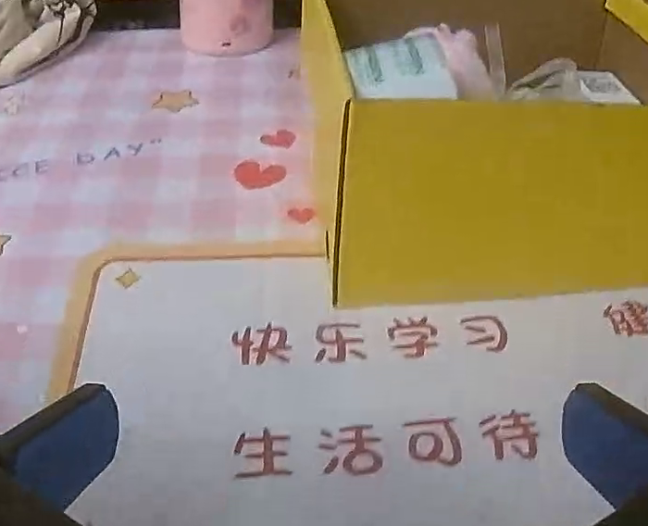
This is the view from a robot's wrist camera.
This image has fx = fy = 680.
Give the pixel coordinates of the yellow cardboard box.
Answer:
x=546, y=184
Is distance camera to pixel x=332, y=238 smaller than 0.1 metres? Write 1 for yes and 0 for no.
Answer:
0
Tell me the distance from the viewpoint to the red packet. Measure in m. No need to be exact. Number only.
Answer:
can't see any red packet
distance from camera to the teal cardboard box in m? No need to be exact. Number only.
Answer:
not in frame
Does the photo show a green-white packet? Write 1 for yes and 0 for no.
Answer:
1
